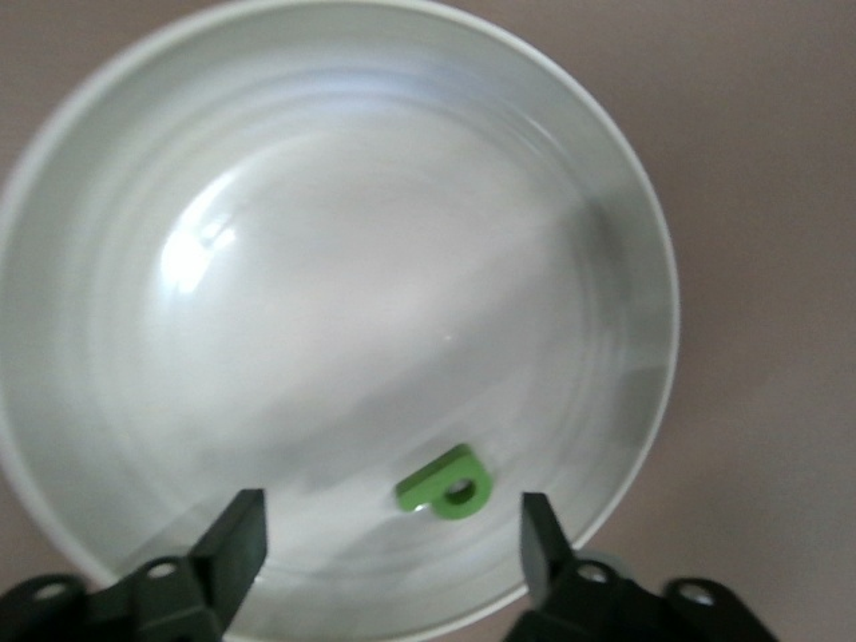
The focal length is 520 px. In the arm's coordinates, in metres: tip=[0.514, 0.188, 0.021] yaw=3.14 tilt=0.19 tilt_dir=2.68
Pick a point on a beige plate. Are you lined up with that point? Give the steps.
Beige plate: at (122, 161)
Spot straight below the gripper: (390, 478)
Gap right in the picture: about -0.069 m
Gap up in the picture: about 0.107 m
Picture right, in the arm's axes = (cos(yaw), sin(yaw)) = (cos(3.14), sin(3.14)) = (-1.000, 0.002)
Picture up, in the arm's axes = (-sin(yaw), cos(yaw)) = (-0.002, -1.000)
Move = gap right * picture right + gap up * picture up = -0.069 * (-1.000, 0.002) + 0.107 * (-0.002, -1.000) = (0.069, -0.107) m
Goal = tip + move = (0.514, 0.188) + (0.069, -0.107) = (0.583, 0.081) m
Distance to move = sqrt(0.069^2 + (-0.107)^2) = 0.127 m
Lined up (within 0.02 m)? 0.127 >= 0.02, so no
